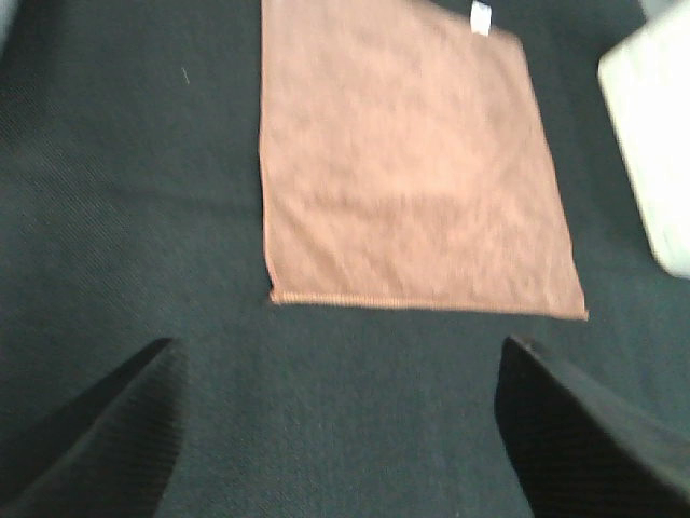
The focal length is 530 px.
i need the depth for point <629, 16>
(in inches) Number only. 33.2
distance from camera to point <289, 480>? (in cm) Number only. 30.0
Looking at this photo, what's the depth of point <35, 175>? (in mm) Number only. 283
